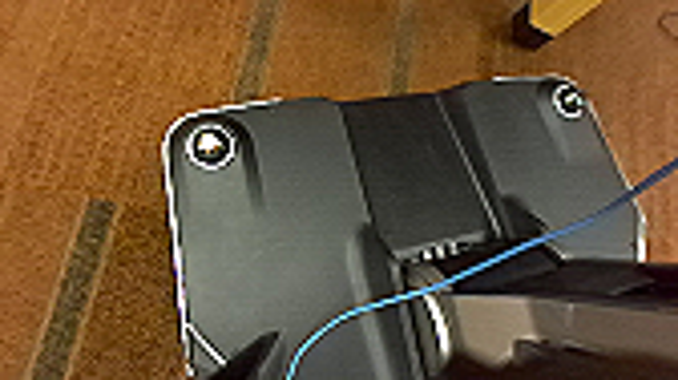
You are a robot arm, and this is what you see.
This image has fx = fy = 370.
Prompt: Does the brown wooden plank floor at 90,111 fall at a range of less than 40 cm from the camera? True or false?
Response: false

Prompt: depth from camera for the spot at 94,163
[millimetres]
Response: 655 mm

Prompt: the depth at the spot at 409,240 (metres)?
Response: 0.469 m

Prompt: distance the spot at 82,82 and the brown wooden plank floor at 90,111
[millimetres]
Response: 58 mm

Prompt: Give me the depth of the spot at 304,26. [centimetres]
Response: 80.8 cm

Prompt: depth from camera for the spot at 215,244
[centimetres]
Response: 40.7 cm

